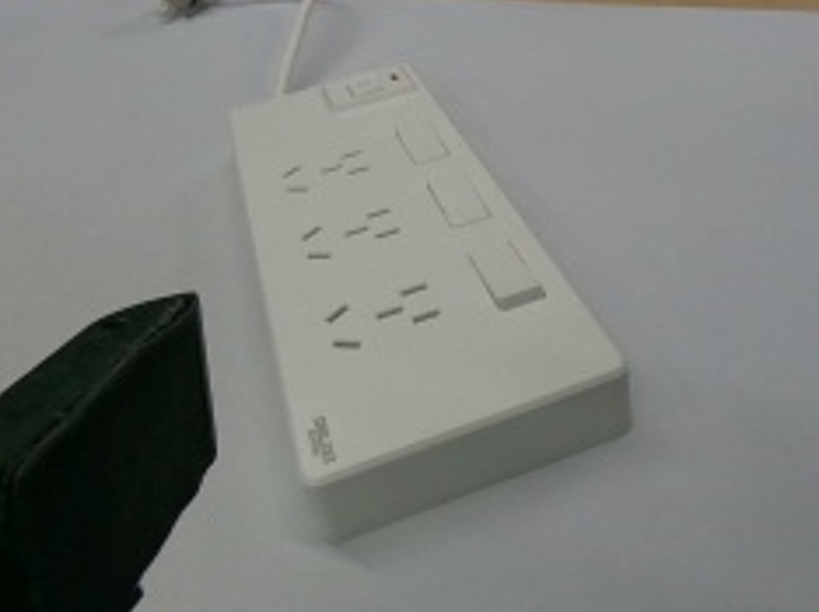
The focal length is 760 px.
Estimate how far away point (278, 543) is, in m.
0.193
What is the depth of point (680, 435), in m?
0.202
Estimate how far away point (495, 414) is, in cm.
18.6
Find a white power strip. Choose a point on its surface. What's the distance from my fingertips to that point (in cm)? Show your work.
Where the fingertips would meet: at (542, 316), depth ≈ 11.2 cm
White power strip: at (449, 361), depth ≈ 20.1 cm
Ahead = object depth − fingertip depth = 20.1 − 11.2 = 8.9 cm
Right of the fingertips ≈ -1.7 cm
Down from the fingertips ≈ 1.7 cm
Total distance = √(ahead² + right² + down²) = √(8.9² + (-1.7)² + 1.7²) = 9.2 cm
